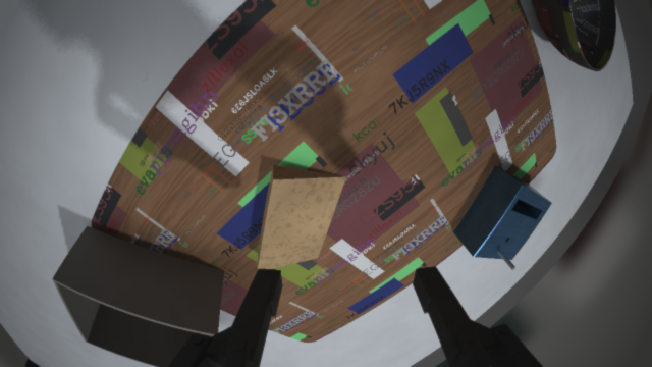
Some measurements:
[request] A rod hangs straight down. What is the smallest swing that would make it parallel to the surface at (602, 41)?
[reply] About 6 deg.
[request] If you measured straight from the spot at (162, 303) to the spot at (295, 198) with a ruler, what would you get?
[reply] About 12 centimeters.
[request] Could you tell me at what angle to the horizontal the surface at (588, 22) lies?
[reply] About 64 deg.
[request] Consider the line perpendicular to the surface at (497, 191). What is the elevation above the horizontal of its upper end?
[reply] About 0 deg.
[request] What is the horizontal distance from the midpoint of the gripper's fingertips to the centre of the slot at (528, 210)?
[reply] About 18 centimeters.
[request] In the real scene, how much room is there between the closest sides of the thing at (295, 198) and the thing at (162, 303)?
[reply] About 3 centimeters.
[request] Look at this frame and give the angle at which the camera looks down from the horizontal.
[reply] About 58 deg.
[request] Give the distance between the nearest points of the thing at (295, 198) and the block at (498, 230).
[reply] About 12 centimeters.
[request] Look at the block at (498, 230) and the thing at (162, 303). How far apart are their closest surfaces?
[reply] About 20 centimeters.
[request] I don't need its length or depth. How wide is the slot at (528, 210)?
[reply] About 1 centimeter.
